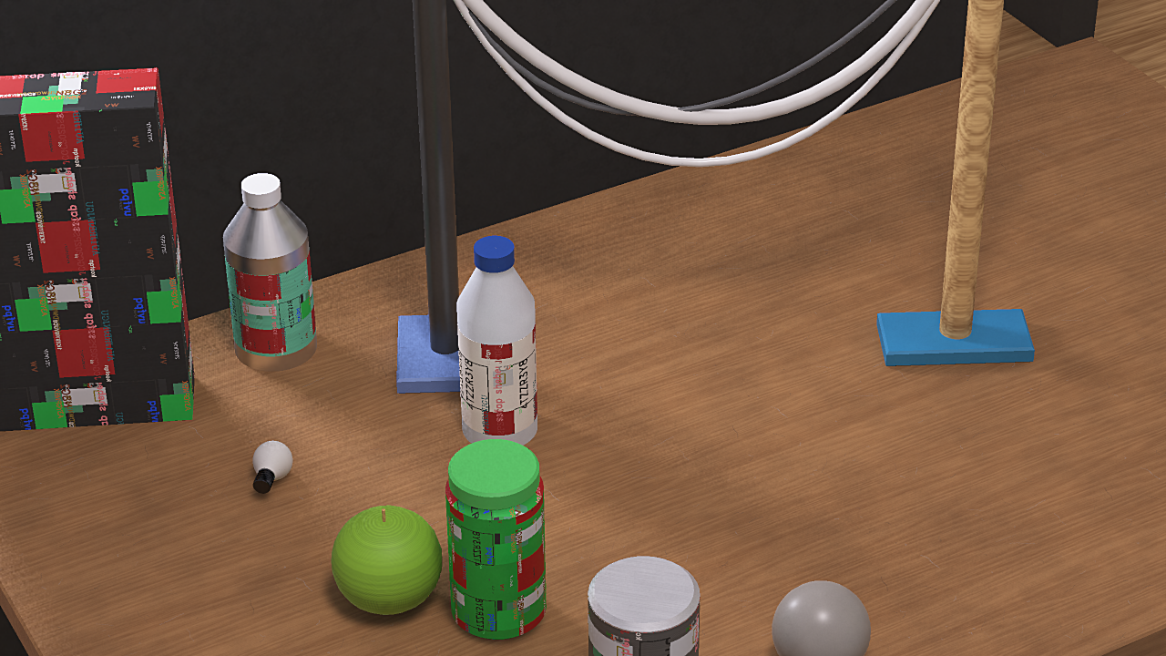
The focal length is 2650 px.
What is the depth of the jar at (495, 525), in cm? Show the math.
Real size ~ 14.4 cm
Edge pixels: (492, 439), (499, 638)
Size in pixels = sqrt((499 - 492)**2 + (638 - 439)**2) = 199 px
Depth = focal length * real size / size in pixels = 2650 * 14.4 / 199 = 191.8 cm
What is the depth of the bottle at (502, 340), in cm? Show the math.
Real size ~ 5.8 cm
Edge pixels: (458, 342), (535, 339)
Size in pixels = sqrt((535 - 458)**2 + (342 - 339)**2) = 77 px
Depth = focal length * real size / size in pixels = 2650 * 5.8 / 77 = 199.6 cm
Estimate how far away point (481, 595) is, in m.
1.837
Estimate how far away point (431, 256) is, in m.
2.061
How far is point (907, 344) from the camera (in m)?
2.120
